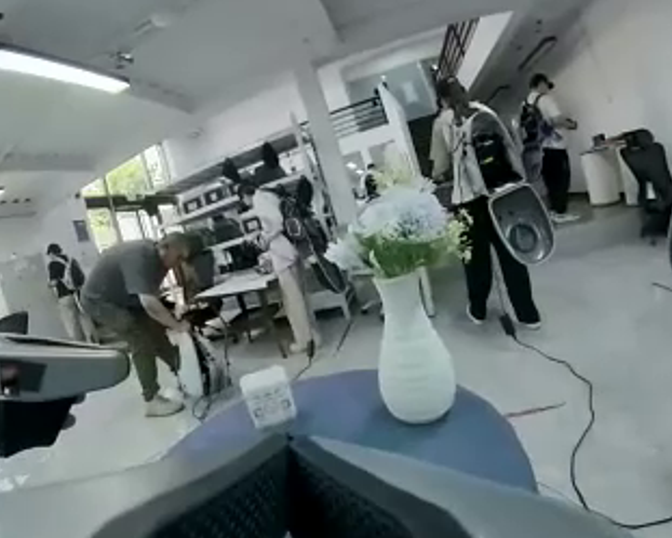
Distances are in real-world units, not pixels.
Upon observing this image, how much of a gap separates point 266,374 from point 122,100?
3725mm

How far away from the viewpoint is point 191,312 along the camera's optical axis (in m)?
3.02

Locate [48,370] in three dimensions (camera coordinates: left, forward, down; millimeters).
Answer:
(176, 152, 63)

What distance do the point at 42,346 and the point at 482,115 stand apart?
6.807 feet

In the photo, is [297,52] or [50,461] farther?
[297,52]

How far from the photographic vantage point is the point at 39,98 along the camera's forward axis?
6.948 ft

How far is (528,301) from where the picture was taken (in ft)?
6.29

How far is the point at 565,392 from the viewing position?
4.150ft

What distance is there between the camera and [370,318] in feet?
9.46

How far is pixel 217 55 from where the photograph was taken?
2.74m

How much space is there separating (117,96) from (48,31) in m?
1.25

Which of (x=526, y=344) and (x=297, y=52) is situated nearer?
(x=526, y=344)

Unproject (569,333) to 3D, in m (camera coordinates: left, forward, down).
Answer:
(-1.351, 1.705, 0.358)

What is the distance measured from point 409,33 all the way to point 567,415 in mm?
3448

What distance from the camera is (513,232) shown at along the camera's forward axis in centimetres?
172.8

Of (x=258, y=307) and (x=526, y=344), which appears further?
(x=258, y=307)

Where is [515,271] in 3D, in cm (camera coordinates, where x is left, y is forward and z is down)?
(-109.3, 191.1, 0.8)

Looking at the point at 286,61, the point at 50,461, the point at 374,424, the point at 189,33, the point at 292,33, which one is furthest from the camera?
the point at 286,61

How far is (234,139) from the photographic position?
568.7cm

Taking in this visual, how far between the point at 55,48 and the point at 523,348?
378.3 centimetres

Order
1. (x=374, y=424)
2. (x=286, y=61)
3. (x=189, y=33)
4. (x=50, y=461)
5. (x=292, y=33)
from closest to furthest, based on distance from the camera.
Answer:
(x=374, y=424)
(x=50, y=461)
(x=189, y=33)
(x=292, y=33)
(x=286, y=61)

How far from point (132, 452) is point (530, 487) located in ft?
6.66

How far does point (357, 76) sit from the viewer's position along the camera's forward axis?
7.70m
